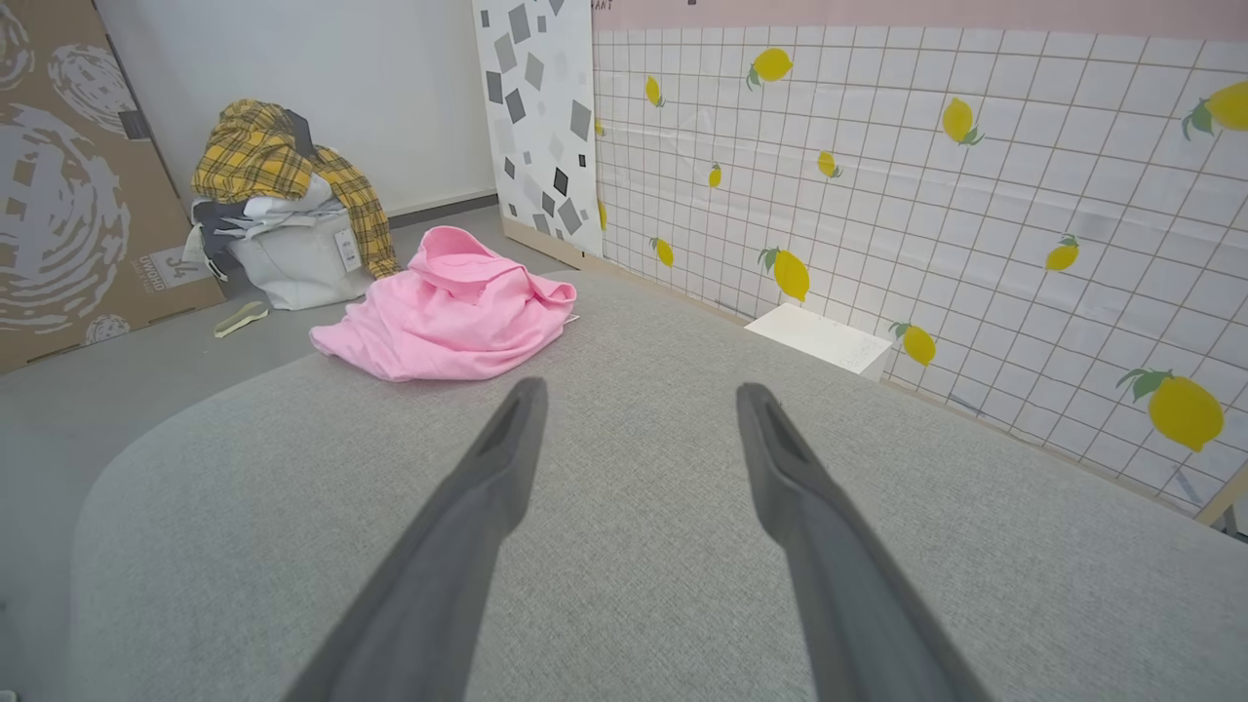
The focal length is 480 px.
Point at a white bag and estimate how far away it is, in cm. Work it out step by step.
Position in the image: (300, 261)
Opposite edges: (250, 279), (358, 253)
Size in pixels = √((358 − 250)² + (279 − 253)²) = 111 px
Actual size ≈ 28.9 cm
Distance from the camera = focal length × actual size / size in pixels = 480 × 28.9 / 111 = 125.0 cm
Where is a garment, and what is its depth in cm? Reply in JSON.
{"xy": [456, 318], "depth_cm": 38.5}
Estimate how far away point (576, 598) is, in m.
0.234
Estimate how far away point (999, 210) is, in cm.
66.0
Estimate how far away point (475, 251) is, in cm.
43.1
